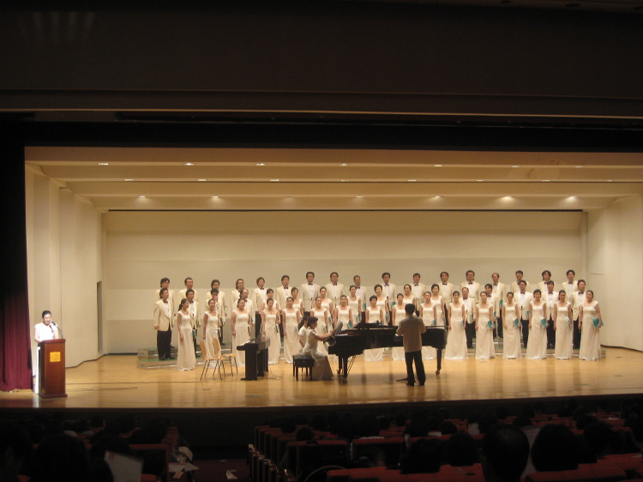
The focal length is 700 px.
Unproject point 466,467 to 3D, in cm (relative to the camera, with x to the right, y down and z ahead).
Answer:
(78, 122, 375)

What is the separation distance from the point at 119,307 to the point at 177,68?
8.42 meters

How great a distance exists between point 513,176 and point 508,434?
11.5m

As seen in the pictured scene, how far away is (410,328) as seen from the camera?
425 inches

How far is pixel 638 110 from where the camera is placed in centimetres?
934

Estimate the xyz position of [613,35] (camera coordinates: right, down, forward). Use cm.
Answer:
(382, -269, 909)

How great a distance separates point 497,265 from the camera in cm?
1658

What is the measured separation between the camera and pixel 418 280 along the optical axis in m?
14.9

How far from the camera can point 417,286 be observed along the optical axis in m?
15.2

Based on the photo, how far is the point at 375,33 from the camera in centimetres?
883

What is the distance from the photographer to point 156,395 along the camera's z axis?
33.6 ft

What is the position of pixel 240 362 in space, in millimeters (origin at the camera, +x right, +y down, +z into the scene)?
(-1563, 2340, 13414)

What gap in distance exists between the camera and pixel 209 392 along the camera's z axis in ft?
34.7

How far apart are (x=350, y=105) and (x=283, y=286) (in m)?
6.46

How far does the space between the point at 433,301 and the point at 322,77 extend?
22.3 feet

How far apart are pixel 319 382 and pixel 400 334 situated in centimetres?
170

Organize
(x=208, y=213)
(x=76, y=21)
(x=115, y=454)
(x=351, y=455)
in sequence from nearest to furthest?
(x=115, y=454) < (x=351, y=455) < (x=76, y=21) < (x=208, y=213)

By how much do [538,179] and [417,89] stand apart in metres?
5.52

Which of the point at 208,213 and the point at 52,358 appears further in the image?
the point at 208,213

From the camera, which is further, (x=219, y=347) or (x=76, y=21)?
(x=219, y=347)

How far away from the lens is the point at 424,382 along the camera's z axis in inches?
439

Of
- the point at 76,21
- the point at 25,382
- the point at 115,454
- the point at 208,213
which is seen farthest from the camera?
the point at 208,213

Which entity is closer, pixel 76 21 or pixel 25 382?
pixel 76 21
